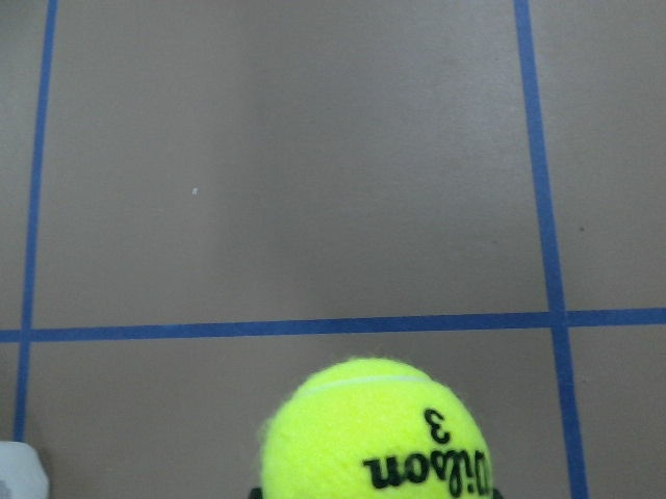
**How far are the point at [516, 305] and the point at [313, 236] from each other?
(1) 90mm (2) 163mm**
(2)

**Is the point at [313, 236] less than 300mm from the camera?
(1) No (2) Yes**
(1)

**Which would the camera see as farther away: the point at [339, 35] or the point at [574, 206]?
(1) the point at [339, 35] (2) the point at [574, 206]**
(1)

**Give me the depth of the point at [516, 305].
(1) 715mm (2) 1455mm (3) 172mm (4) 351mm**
(4)

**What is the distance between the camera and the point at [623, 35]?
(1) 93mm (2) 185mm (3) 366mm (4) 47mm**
(3)

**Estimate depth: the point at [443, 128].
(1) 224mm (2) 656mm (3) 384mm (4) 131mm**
(3)

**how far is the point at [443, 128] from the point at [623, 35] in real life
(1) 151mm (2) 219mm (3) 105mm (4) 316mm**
(1)

